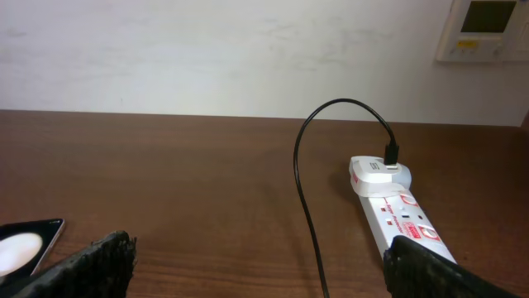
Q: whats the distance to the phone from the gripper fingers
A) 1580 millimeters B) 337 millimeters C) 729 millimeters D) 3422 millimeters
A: B)
